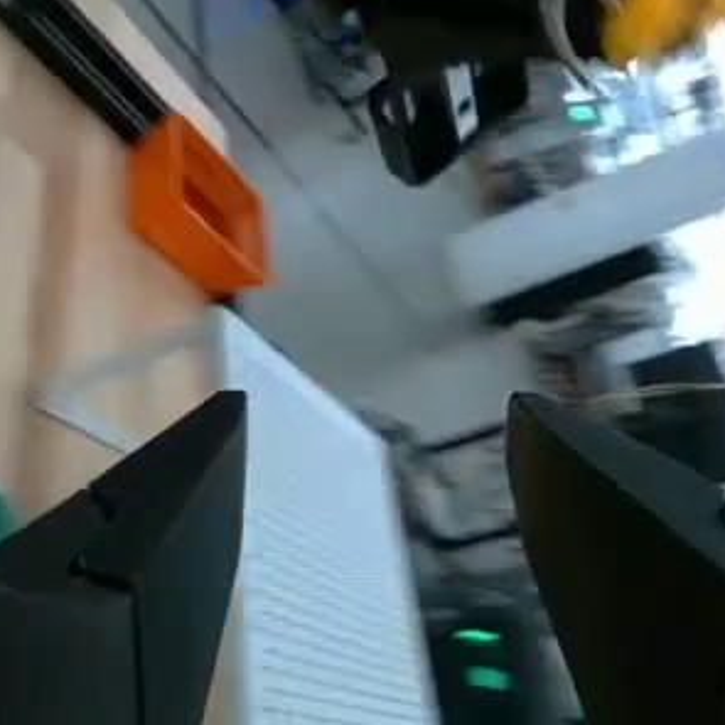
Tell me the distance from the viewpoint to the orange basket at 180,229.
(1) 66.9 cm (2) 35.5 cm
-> (1) 66.9 cm
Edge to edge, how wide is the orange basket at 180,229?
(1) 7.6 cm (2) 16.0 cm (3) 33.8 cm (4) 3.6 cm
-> (2) 16.0 cm
